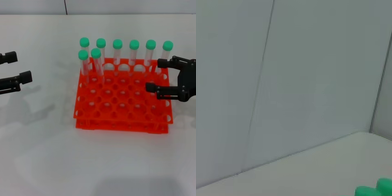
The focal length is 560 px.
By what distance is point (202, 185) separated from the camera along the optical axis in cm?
67.6

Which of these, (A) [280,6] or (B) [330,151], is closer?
(A) [280,6]

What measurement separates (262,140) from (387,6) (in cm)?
36.1

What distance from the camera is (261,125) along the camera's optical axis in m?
0.747

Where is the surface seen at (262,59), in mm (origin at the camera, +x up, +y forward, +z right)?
(49, 703, -39)

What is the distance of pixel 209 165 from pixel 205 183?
2.3 cm

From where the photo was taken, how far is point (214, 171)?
2.260 ft

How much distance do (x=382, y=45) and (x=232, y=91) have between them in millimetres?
413

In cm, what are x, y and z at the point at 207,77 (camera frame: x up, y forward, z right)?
(2.3, 62.4, -9.7)

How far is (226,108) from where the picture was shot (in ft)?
2.202

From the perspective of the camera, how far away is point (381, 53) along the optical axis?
100.8 cm

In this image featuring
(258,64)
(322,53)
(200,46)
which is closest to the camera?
(200,46)

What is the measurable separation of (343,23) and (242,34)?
0.245m

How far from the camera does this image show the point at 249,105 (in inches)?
27.96

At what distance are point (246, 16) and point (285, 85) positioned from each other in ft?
0.489

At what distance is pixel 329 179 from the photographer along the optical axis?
2.571 ft

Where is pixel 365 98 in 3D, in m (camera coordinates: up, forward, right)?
(-0.001, 1.008, 0.128)

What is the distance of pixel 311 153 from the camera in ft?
2.851

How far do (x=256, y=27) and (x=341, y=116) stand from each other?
0.322 metres

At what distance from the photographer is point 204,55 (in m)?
0.608

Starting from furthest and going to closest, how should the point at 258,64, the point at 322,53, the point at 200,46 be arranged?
the point at 322,53, the point at 258,64, the point at 200,46

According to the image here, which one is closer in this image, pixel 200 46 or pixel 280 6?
pixel 200 46

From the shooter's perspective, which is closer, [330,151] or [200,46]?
[200,46]
